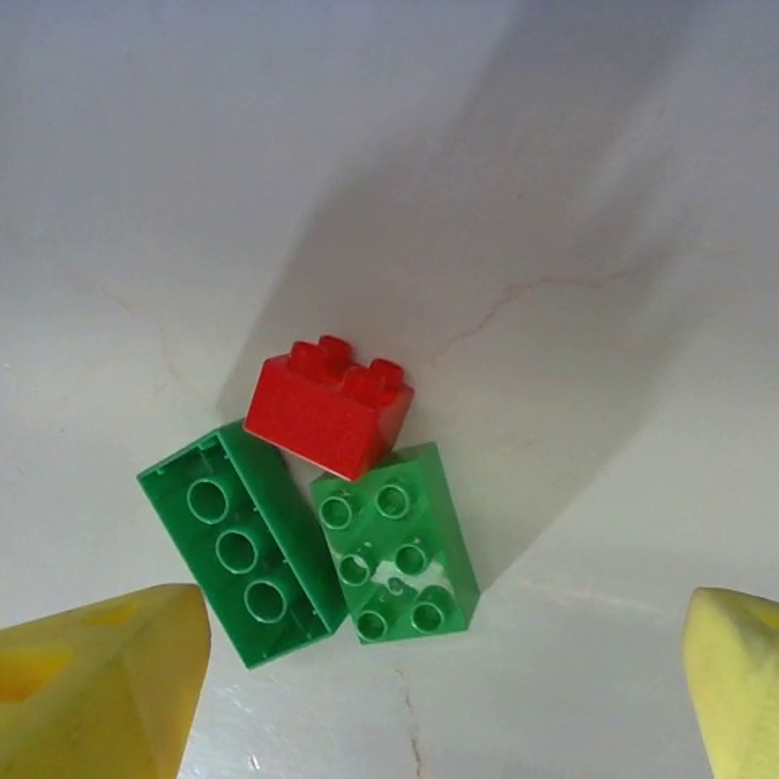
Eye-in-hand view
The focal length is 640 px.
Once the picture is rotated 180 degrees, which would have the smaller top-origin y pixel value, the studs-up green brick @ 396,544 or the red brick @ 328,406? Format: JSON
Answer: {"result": "the studs-up green brick"}
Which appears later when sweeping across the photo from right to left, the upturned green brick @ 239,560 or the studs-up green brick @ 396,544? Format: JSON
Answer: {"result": "the upturned green brick"}
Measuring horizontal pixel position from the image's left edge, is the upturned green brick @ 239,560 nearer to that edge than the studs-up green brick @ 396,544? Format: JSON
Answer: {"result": "yes"}
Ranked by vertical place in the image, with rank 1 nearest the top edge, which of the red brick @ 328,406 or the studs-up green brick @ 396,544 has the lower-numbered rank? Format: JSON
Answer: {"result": "the red brick"}
